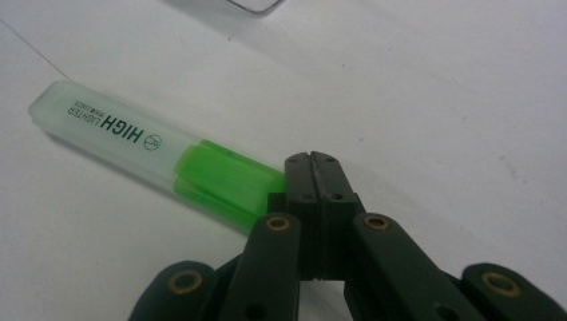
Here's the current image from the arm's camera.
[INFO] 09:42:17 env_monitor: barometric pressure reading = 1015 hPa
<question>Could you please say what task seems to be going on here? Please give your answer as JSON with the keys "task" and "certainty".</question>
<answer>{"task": "a gripper seems to be reaching for an object or working close to it", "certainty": "moderate"}</answer>
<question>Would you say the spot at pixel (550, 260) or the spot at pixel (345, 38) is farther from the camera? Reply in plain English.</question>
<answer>Farther: the spot at pixel (345, 38)</answer>
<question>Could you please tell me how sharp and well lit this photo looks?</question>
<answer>The photo is slightly soft and grainy, with fairly dim, even lighting.</answer>
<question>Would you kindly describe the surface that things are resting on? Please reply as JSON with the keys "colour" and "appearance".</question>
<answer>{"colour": "white or light grey", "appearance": "flat and smooth, with a few small specks and faint marks"}</answer>
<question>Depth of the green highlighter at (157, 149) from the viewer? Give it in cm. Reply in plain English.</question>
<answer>Around 11.2 cm.</answer>
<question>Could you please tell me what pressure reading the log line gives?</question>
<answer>1015 hPa</answer>
